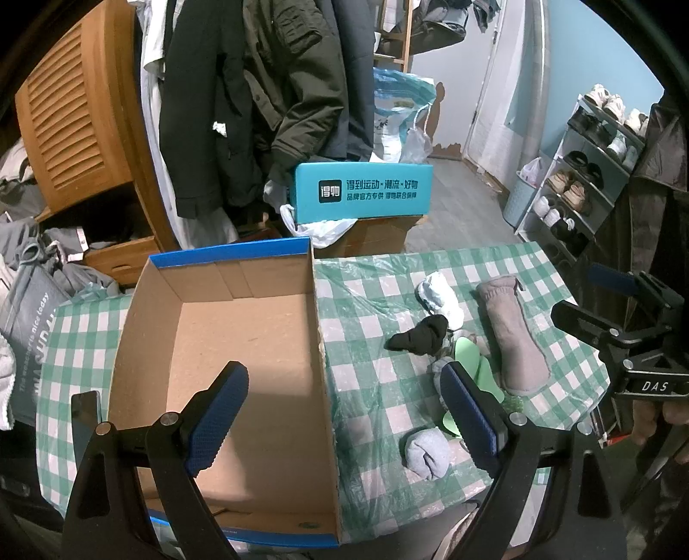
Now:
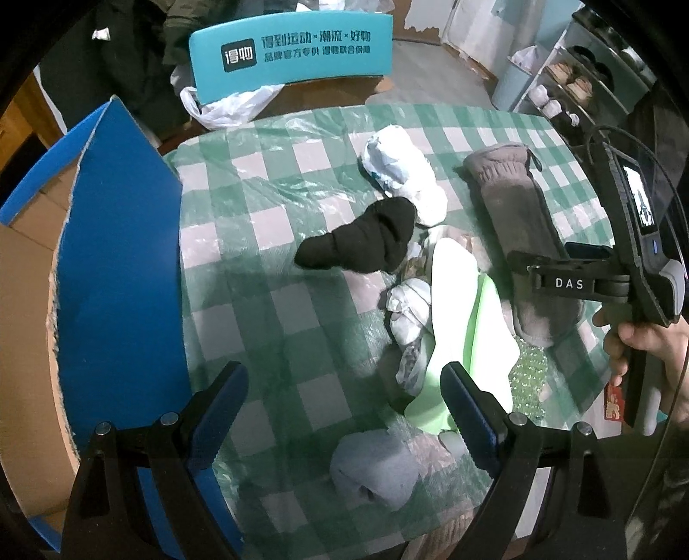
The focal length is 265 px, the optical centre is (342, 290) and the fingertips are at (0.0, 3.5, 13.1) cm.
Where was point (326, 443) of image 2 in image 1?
[400, 441]
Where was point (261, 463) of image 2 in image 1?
[364, 450]
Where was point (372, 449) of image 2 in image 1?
[428, 434]
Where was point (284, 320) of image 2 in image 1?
[379, 375]
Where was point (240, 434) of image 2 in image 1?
[354, 433]
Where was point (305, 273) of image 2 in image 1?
[389, 352]
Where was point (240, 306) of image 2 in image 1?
[357, 366]
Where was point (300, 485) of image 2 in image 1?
[384, 464]
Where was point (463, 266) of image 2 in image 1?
[471, 351]
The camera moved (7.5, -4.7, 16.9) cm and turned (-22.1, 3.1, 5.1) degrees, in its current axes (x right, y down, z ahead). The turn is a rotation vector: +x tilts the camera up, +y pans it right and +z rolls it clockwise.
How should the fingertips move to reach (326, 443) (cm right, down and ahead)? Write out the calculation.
In image 1: (400, 441)
Lens distortion: too large to triangulate
Estimated depth: about 16.0 cm
Right of the camera: about -1.1 cm
Down from the camera: about 10.5 cm
Offset = (right, down, depth) - fingertips = (-1.1, 10.5, 16.0) - (0.0, 3.5, 13.1) = (-1.1, 7.0, 2.9) cm
Between the fingers? no
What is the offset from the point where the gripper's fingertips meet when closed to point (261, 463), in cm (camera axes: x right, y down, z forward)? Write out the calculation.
In image 1: (364, 450)
Lens distortion: noticeable, but triangulation still works here
Without the rotation = (364, 450) rotated by (22.1, -3.1, -5.1) degrees = (356, 330)
Parallax in y = 330 - 463 = -133 px
Pixels from centre = 330 - 290 = 40 px
Depth = (focal length * move down - pixels from centre * move ahead) / parallax = (265 * (-4.7) - 40 * 16.9) / (-133) = (-1245.5 - 676) / (-133) = -1921.5 / (-133) = 14.4 cm
Right of the camera: about -5.5 cm
Down from the camera: about 11.6 cm
Offset = (right, down, depth) - fingertips = (-5.5, 11.6, 14.4) - (0.0, 3.5, 13.1) = (-5.5, 8.1, 1.3) cm
Between the fingers? no
